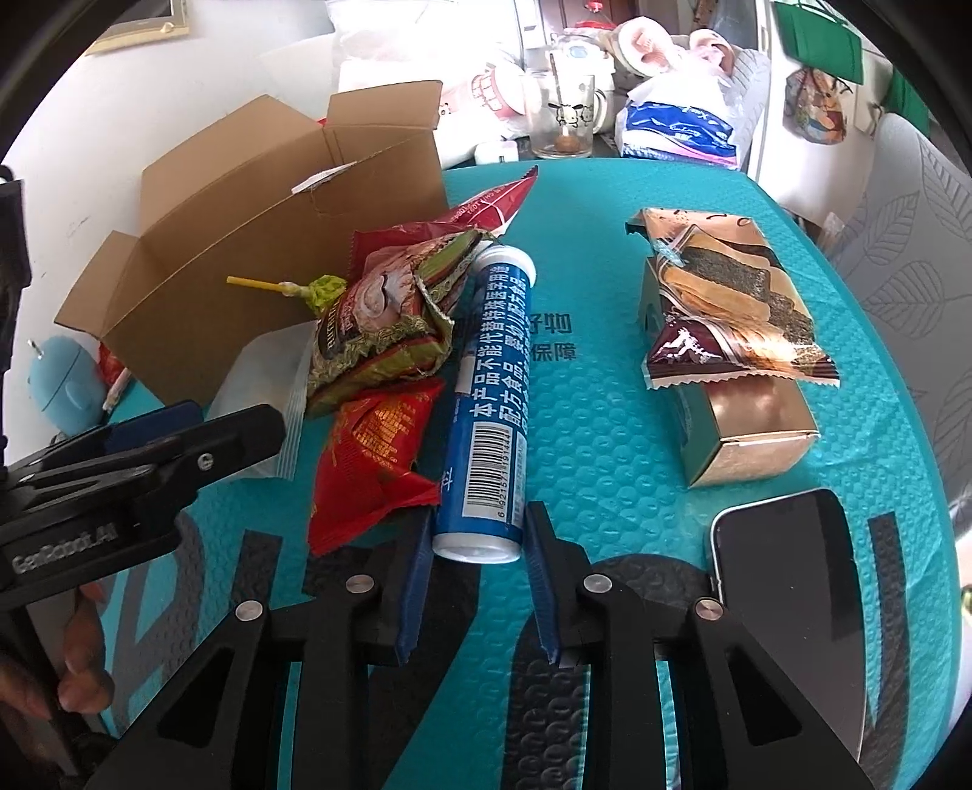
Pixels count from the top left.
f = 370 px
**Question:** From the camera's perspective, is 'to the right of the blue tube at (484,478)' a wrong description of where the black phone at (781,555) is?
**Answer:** no

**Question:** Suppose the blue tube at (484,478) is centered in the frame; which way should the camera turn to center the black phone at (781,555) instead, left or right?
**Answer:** right

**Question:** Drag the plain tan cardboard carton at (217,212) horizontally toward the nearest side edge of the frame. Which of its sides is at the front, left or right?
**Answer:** left

